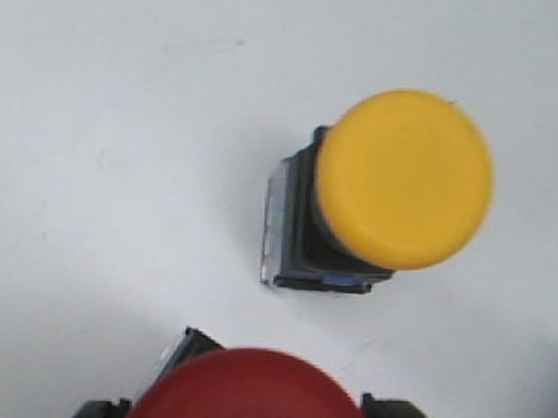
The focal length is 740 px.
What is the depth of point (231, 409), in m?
0.10
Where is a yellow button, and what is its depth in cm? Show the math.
Pixel: (403, 175)
Edge pixels: (341, 242), (466, 117)
Span in the image = sqrt((466 - 341)**2 + (242 - 117)**2) = 177 px
True span ~ 3.7 cm
Depth = focal length * true span / span in the image = 740 * 3.7 / 177 = 15.5 cm
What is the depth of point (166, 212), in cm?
21.9
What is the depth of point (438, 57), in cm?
24.1
